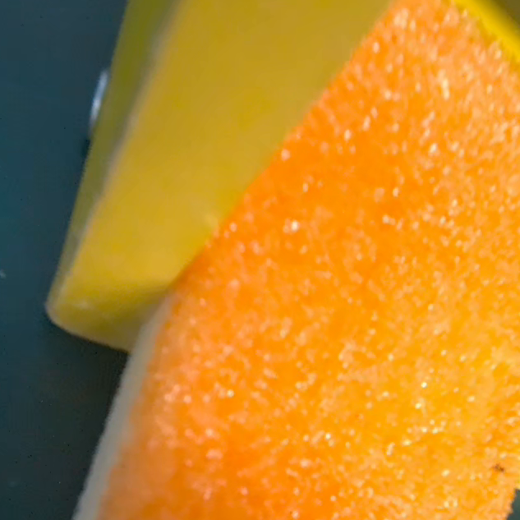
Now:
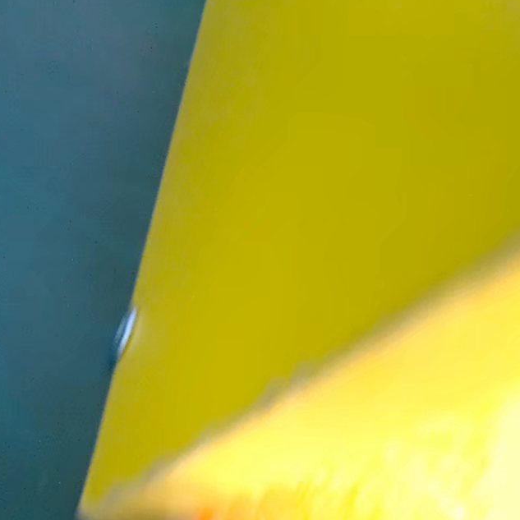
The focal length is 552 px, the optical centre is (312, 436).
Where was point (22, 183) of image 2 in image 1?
out of view
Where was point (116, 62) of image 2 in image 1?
out of view
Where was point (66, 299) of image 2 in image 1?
[23, 85]
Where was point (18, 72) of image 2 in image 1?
out of view
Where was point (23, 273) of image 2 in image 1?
out of view
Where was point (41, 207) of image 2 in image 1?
out of view
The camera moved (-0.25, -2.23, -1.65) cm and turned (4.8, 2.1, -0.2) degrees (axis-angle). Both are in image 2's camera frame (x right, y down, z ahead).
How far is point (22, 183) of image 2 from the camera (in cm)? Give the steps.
Match in image 1: out of view, so can't triangulate
Depth by eye ≈ 11.4 cm
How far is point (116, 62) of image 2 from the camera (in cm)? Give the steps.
Match in image 1: out of view, so can't triangulate
Depth by eye ≈ 13.3 cm
